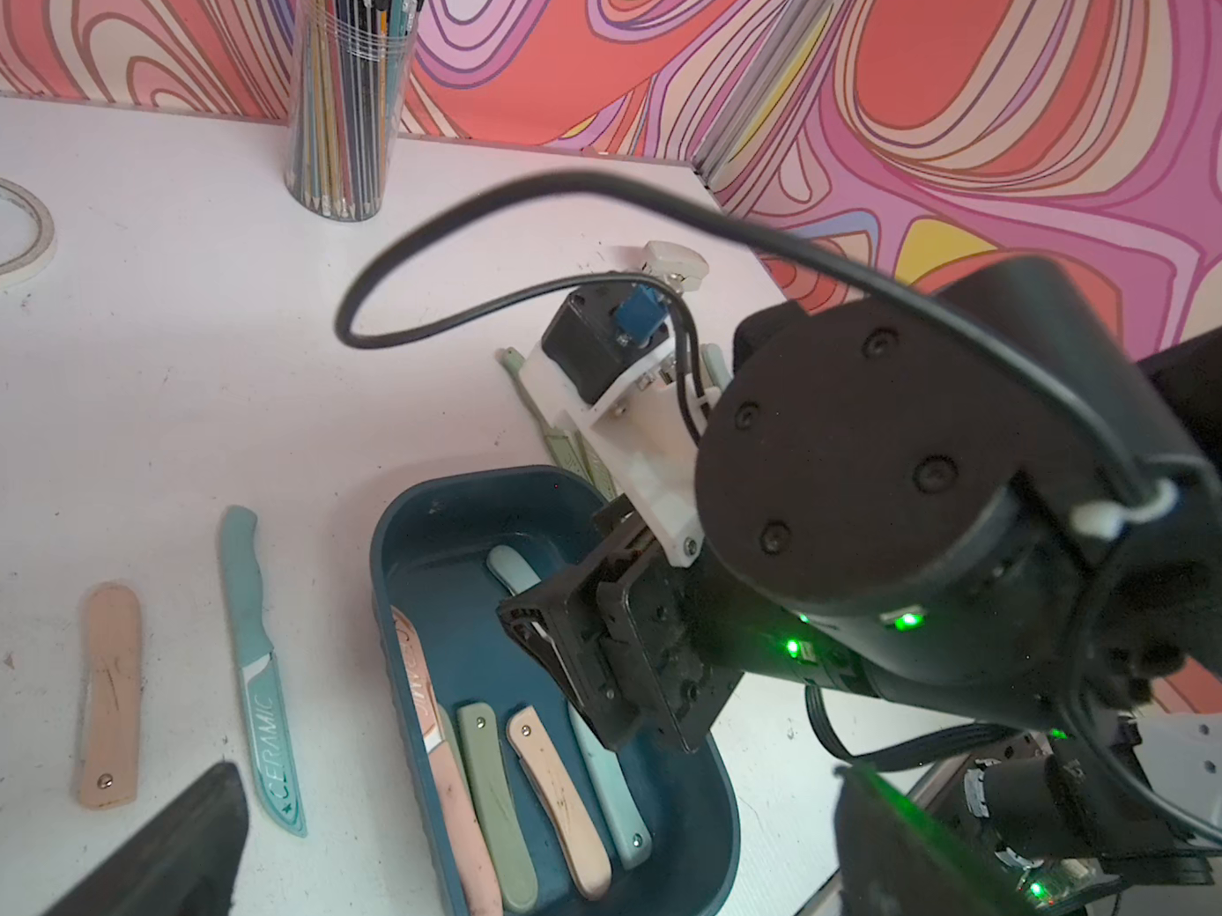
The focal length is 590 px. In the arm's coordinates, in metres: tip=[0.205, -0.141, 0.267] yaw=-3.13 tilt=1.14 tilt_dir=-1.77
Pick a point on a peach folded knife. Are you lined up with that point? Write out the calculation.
Peach folded knife: pixel (108, 693)
Where the gripper would land, going straight down: (318, 880)
Error right in the image ≈ -0.111 m
Error up in the image ≈ 0.069 m
Image right, in the arm's axes = (cos(yaw), sin(yaw)) = (cos(-3.13), sin(-3.13)) = (-1.000, -0.012)
Image up, in the arm's axes = (-sin(yaw), cos(yaw)) = (0.012, -1.000)
Move = error right * image right + error up * image up = -0.111 * (-1.000, -0.012) + 0.069 * (0.012, -1.000) = (0.112, -0.068) m
Goal = tip + move = (0.205, -0.141) + (0.112, -0.068) = (0.317, -0.209) m
Distance to move = sqrt(0.112^2 + (-0.068)^2) = 0.131 m
Lined up (within 0.02 m)? 0.131 >= 0.02, so no
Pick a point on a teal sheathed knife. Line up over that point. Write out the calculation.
Teal sheathed knife: pixel (262, 675)
Where the gripper would land, going straight down: (318, 880)
Error right in the image ≈ -0.046 m
Error up in the image ≈ 0.085 m
Image right, in the arm's axes = (cos(yaw), sin(yaw)) = (cos(-3.13), sin(-3.13)) = (-1.000, -0.012)
Image up, in the arm's axes = (-sin(yaw), cos(yaw)) = (0.012, -1.000)
Move = error right * image right + error up * image up = -0.046 * (-1.000, -0.012) + 0.085 * (0.012, -1.000) = (0.047, -0.084) m
Goal = tip + move = (0.205, -0.141) + (0.047, -0.084) = (0.252, -0.225) m
Distance to move = sqrt(0.047^2 + (-0.084)^2) = 0.096 m
Lined up before the move (within 0.02 m)? 0.096 >= 0.02, so no
